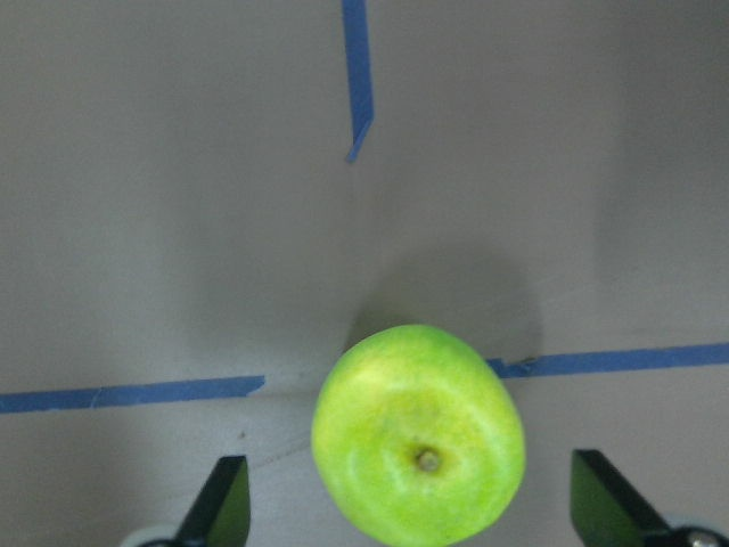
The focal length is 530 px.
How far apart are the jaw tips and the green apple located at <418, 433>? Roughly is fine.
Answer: 0.03 metres
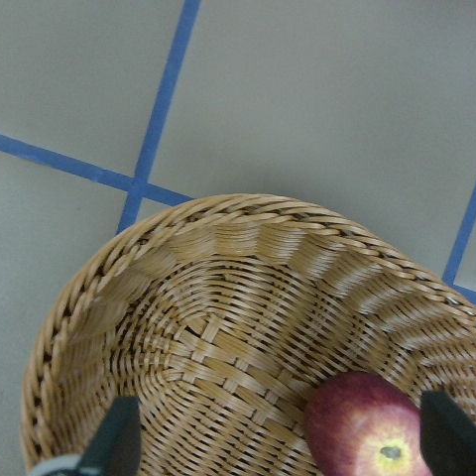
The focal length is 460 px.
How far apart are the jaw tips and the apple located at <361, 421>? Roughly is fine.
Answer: 0.14 metres
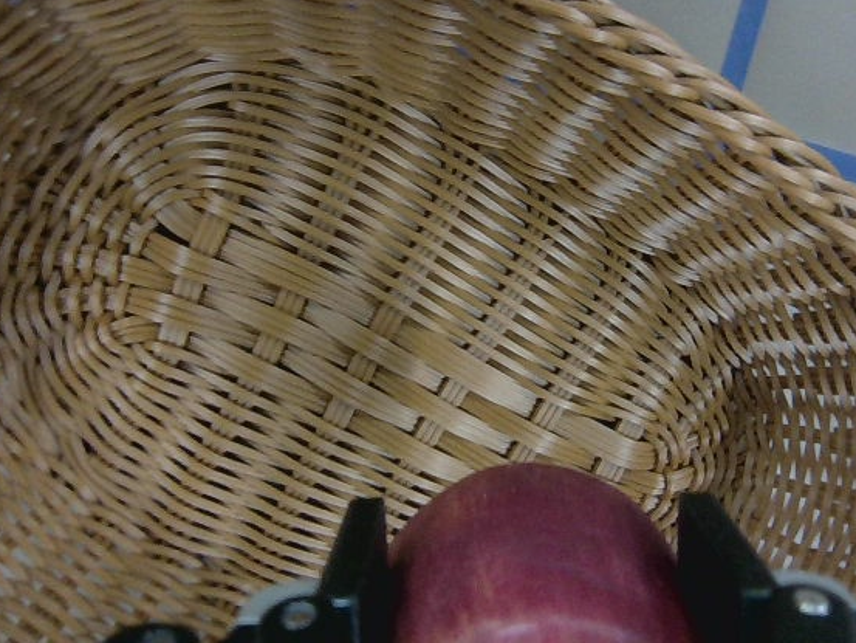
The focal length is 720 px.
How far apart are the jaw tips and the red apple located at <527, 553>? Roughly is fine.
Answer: 0.03 metres
